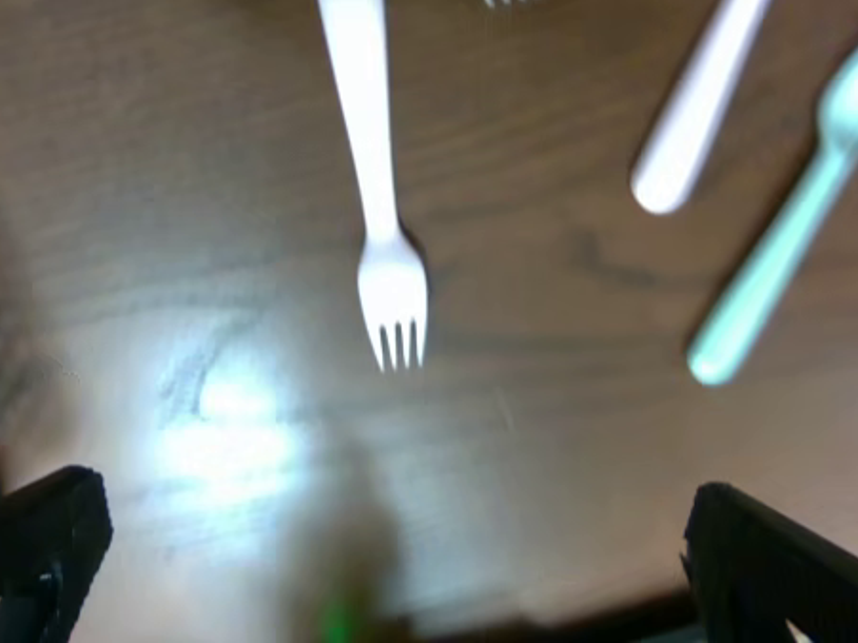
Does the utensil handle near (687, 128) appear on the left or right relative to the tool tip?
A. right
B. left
A
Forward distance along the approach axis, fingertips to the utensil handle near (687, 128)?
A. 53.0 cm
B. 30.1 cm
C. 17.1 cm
C
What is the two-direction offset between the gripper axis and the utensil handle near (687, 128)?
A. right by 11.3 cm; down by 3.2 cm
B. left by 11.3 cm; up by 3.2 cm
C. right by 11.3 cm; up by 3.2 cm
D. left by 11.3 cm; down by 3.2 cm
C
